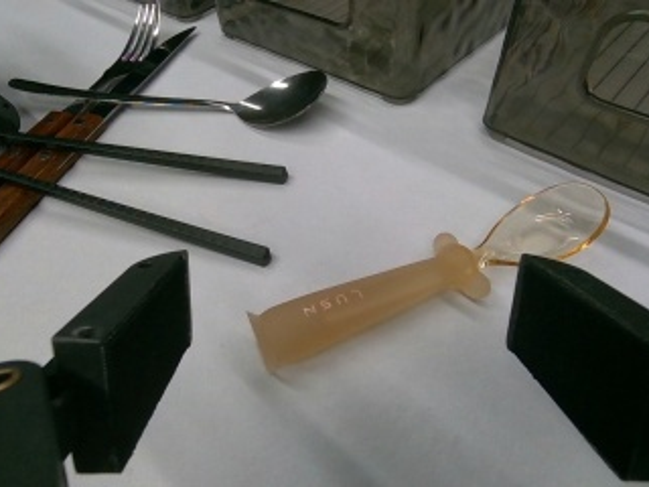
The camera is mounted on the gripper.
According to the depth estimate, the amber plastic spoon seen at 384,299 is 14.1 cm from the camera.
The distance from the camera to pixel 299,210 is 18.2 cm.
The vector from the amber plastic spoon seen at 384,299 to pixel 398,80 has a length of 12.4 cm.
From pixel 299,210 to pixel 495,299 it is 8.2 cm.
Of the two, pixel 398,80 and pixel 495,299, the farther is pixel 398,80.
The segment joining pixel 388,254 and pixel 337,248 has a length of 1.9 cm.
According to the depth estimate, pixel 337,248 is 16.8 cm from the camera.
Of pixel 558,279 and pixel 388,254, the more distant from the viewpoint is pixel 388,254.
